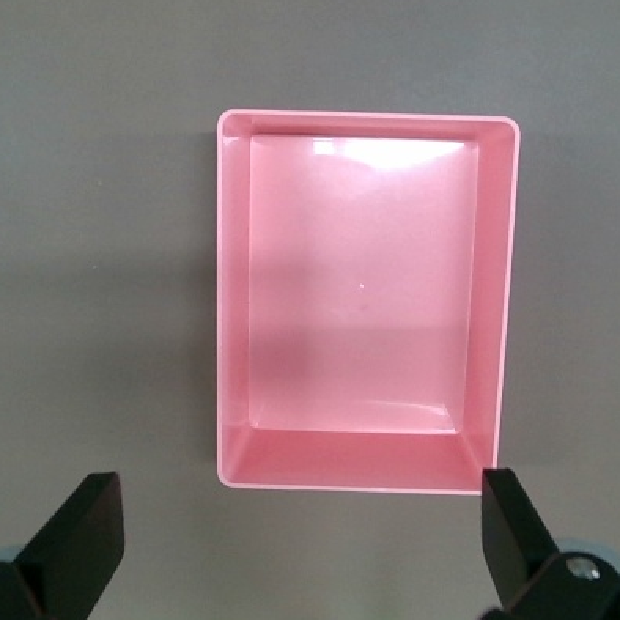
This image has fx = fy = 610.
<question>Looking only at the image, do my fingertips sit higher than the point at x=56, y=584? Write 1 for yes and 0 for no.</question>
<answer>1.</answer>
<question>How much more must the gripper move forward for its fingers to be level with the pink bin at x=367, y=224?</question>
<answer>43.6 cm more.</answer>
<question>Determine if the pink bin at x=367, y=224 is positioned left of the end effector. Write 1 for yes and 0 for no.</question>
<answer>0</answer>
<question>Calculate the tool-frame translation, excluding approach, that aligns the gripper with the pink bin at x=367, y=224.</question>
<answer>Shift 3.9 cm right and 4.3 cm up.</answer>
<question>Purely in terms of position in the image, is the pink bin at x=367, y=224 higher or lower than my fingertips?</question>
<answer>In the image, the pink bin at x=367, y=224 appears higher than the fingertips.</answer>
